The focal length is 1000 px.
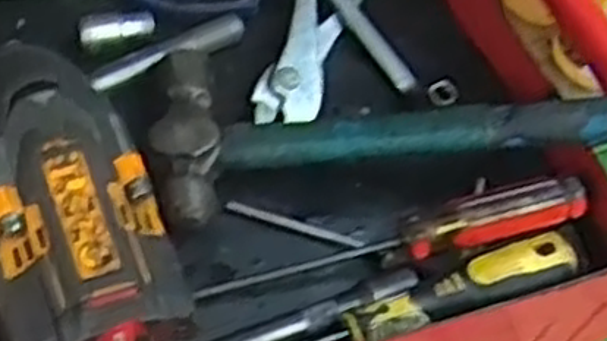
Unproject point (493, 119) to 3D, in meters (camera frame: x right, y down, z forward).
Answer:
(0.088, -0.024, 0.488)

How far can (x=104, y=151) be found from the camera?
1.401 feet

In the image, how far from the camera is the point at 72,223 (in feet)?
1.323

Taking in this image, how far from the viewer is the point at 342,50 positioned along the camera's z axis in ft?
1.852

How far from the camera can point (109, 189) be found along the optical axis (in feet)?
1.378

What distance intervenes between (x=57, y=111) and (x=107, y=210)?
54 millimetres

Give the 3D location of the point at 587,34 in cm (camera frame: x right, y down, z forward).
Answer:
(17.1, -8.3, 64.5)

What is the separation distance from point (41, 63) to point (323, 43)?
0.564 ft

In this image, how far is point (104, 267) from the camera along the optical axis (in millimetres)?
395

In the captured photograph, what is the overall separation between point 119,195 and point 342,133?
0.120 meters

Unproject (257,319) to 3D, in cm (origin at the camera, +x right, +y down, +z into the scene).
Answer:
(-2.2, 7.0, 46.6)

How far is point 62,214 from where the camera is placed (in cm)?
40.5

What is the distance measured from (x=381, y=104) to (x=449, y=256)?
10.4 cm

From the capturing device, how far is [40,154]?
1.370 feet

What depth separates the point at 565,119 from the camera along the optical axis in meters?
0.486

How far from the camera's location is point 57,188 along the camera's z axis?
0.411 metres

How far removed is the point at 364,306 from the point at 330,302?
2.1cm
